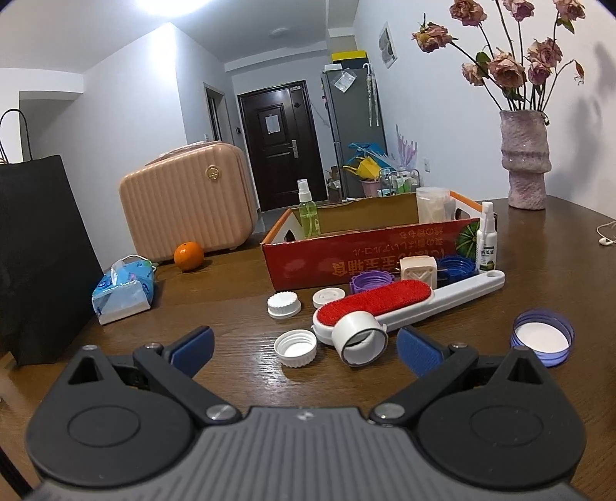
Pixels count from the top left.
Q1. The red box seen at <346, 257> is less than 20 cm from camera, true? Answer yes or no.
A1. No

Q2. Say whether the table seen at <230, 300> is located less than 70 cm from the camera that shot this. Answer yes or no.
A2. Yes

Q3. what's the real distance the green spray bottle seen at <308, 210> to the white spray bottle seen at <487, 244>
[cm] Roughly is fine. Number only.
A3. 32

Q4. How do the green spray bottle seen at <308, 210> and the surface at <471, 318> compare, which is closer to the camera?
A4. surface at <471, 318>

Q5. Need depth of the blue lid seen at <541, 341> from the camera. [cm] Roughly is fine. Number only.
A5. 19

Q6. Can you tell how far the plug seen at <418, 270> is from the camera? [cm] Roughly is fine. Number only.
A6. 31

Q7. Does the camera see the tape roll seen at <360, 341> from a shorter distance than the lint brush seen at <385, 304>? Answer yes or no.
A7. Yes

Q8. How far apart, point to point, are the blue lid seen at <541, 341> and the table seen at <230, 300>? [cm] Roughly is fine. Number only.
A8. 39

